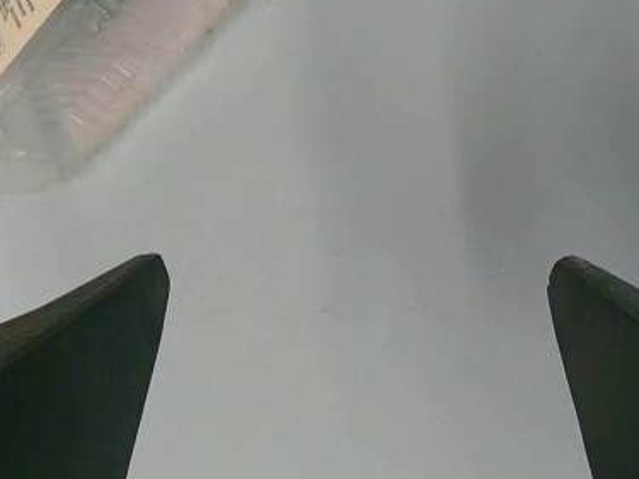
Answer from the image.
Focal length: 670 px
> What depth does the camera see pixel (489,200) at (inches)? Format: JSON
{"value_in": 10.5}
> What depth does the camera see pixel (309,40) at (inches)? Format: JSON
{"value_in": 12.0}
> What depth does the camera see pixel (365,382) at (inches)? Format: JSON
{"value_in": 12.1}
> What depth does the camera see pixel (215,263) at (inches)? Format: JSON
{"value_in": 13.8}
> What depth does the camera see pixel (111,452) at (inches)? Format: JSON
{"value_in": 4.9}
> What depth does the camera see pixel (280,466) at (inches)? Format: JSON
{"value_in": 13.4}
